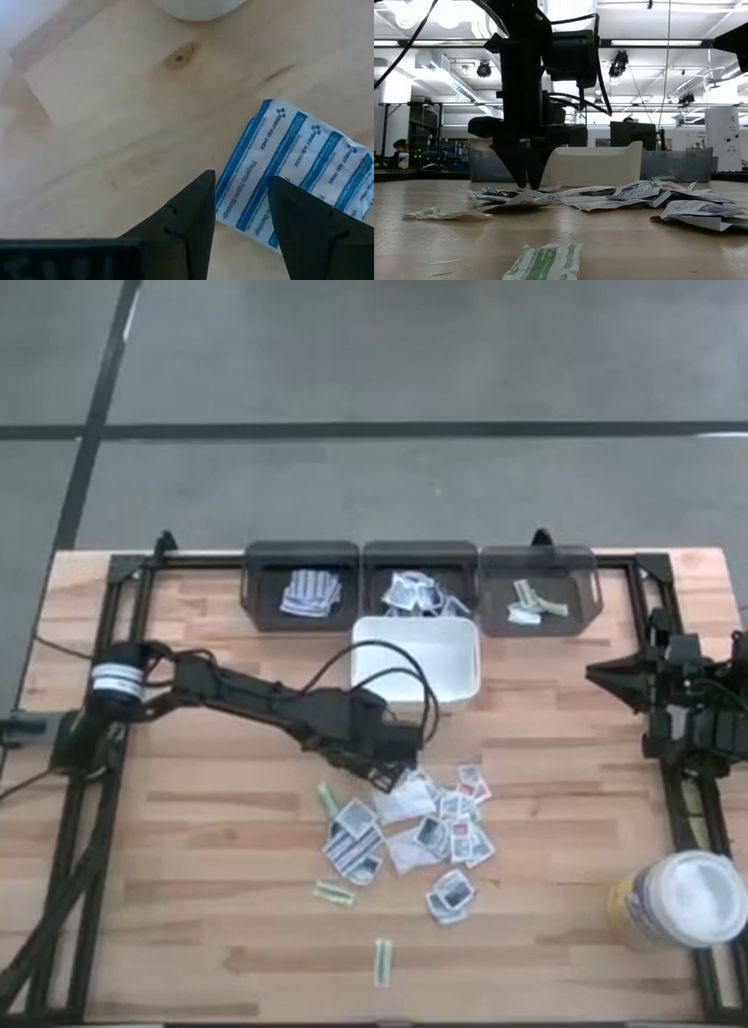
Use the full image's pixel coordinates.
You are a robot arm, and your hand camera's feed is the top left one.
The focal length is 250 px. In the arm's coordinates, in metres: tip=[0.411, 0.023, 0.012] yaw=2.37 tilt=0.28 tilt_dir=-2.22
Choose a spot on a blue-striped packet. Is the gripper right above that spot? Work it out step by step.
Blue-striped packet: pixel (243, 187)
Spot straight below the gripper: (240, 185)
Offset right in the image: about 0.001 m
Offset up in the image: about 0.000 m
Image right, in the arm's axes = (cos(yaw), sin(yaw)) = (cos(2.37), sin(2.37)) = (-0.717, 0.697)
Image up, in the arm's axes = (-sin(yaw), cos(yaw)) = (-0.697, -0.717)
Move = offset right * image right + offset up * image up = 0.001 * (-0.717, 0.697) + 0.000 * (-0.697, -0.717) = (-0.001, 0.001) m
Target = tip + move = (0.411, 0.023) + (-0.001, 0.001) = (0.410, 0.024) m
Length of the move = sqrt((-0.001)^2 + 0.001^2) = 0.001 m
Lined up (within 0.02 m)? 0.001 < 0.02, so yes
